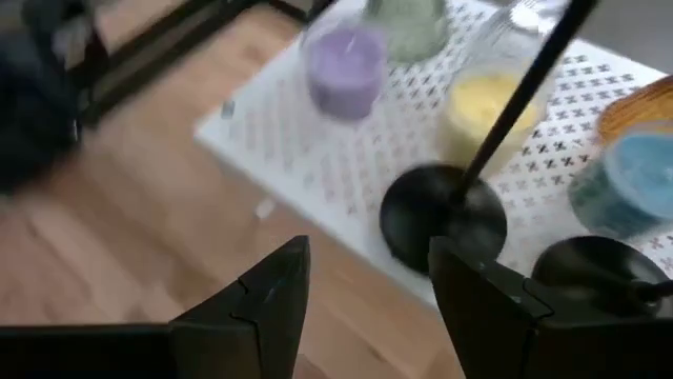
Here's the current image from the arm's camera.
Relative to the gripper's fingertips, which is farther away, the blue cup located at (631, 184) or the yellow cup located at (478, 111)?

The blue cup.

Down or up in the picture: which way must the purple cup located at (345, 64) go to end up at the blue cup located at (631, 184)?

Down.

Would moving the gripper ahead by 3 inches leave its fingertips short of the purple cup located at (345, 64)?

Yes.

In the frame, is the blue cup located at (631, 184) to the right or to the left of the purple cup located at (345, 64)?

Right.

